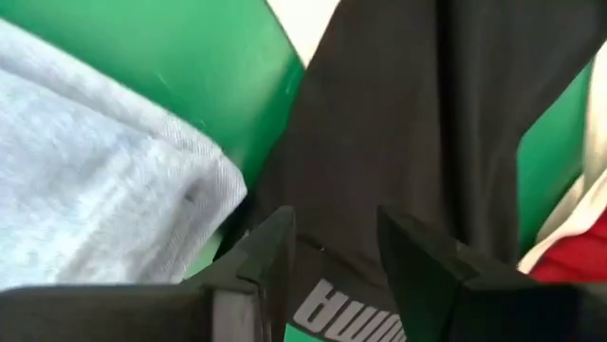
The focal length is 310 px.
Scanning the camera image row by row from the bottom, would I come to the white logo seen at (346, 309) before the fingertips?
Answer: yes
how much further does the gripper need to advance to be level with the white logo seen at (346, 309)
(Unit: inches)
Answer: 2.2 inches
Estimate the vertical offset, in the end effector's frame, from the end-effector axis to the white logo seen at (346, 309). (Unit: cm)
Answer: down: 9.3 centimeters
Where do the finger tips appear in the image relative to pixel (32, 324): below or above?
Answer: above
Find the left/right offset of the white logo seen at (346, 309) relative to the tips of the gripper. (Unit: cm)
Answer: right: 1.8 centimeters
